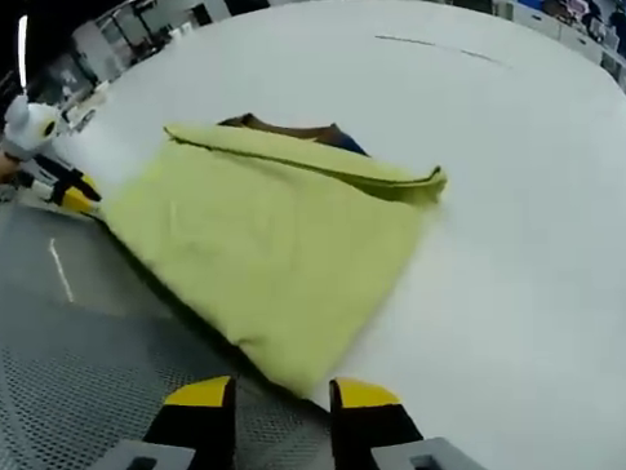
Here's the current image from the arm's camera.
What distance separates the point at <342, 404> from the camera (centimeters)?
About 8.1 cm from the camera.
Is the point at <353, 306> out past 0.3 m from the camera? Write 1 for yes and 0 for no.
0
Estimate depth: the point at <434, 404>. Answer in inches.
Close to 5.0 in.
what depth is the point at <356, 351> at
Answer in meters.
0.156 m or so.
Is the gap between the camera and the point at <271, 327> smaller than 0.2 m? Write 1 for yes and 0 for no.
1
